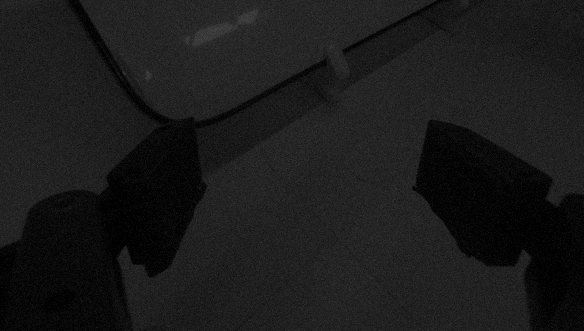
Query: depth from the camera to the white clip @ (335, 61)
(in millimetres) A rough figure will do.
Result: about 189mm
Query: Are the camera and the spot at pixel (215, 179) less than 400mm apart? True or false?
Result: true
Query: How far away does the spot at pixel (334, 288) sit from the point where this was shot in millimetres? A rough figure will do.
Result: about 146mm
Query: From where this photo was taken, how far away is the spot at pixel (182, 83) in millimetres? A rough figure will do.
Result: about 143mm
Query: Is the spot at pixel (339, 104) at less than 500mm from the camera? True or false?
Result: true
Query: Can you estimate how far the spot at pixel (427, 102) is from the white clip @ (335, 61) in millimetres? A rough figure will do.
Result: about 92mm
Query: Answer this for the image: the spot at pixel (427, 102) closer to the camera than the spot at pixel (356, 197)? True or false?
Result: false
